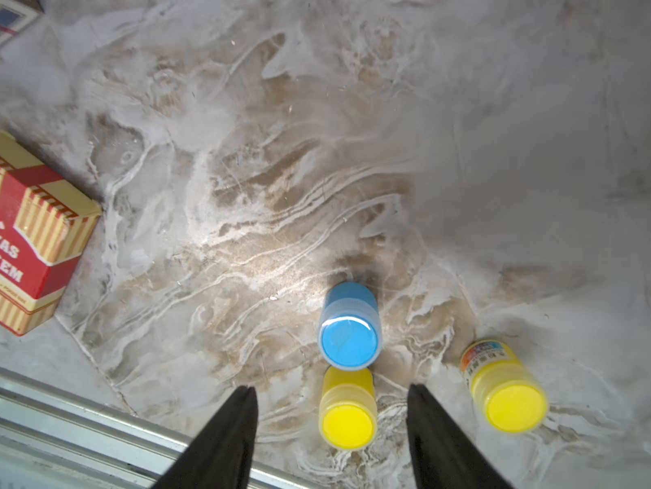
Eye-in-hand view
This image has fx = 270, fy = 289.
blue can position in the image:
348,338
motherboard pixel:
Motherboard not found.
